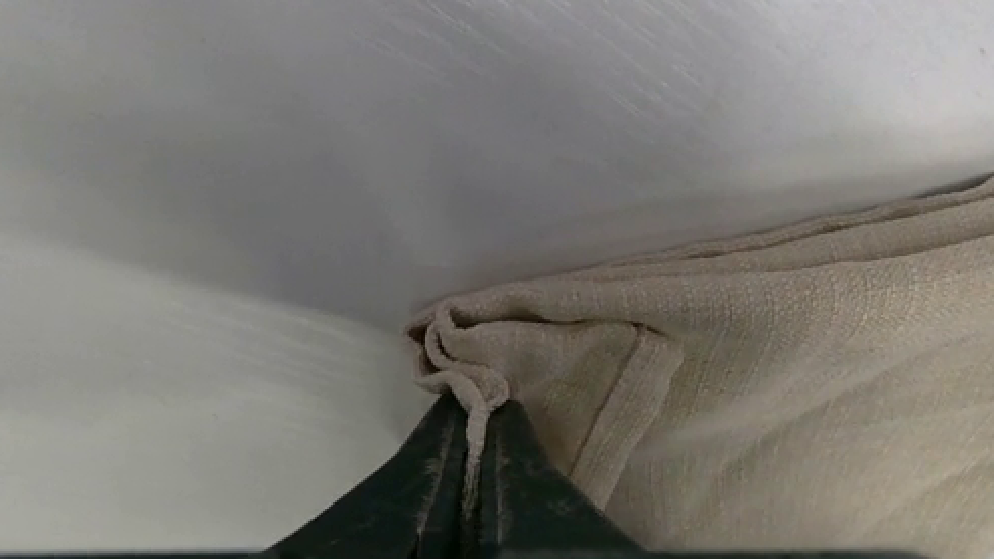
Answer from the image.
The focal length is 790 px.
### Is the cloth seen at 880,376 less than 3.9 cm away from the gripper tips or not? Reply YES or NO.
NO

